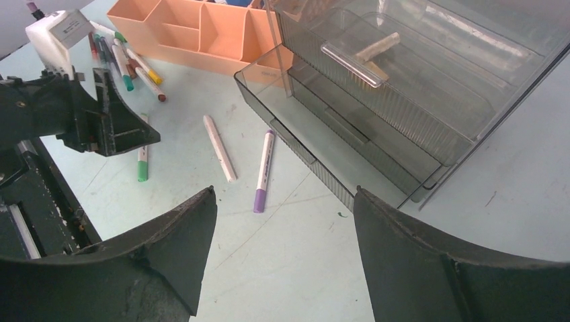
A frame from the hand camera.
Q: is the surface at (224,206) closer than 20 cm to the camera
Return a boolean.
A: false
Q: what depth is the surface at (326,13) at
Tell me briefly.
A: The camera is 36.6 cm from the surface at (326,13).
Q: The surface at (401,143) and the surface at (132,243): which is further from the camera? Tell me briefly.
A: My answer is the surface at (401,143).
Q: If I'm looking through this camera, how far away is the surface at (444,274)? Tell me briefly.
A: Estimated at 6.4 cm.
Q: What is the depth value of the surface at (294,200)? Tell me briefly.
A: Depth: 38.1 cm.
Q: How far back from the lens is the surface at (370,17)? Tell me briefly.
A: That's 40.6 cm.
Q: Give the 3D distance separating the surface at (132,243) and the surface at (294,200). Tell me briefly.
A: Just about 30.9 cm.
